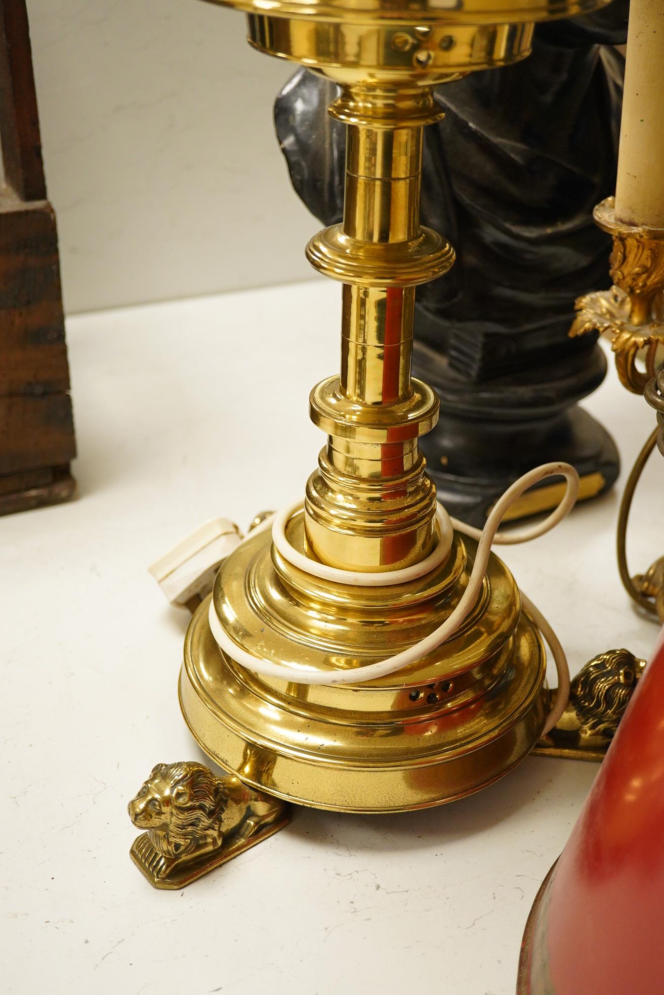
Input: I'd like the distance from the camera to the brass lamp stem. Use millimeters. Return JSON.
Output: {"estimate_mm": 851}
Input: From the brass lion foot at (197, 822), how far is the lion head casting at (179, 807), in millimeters? Return JSON.
Output: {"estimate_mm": 16}
Input: how far away is the brass lion foot at (197, 822) from the camera in this shot
Use millimeters. Return JSON.
Output: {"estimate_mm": 844}
Input: What's the camera depth reading for the lion head casting at (179, 807), in millimeters? Return JSON.
Output: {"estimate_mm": 834}
Input: From the camera's point of view, which is nearer: the spot at (3, 719) or the spot at (402, 125)? Return JSON.
Output: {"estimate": "spot at (402, 125)"}
Input: Estimate the distance from the camera to the brass lamp base. Use millimeters. Return JSON.
Output: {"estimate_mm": 854}
Input: I'd like to know which is nearer the camera: the spot at (383, 57) or the spot at (232, 602). Return JSON.
Output: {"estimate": "spot at (383, 57)"}
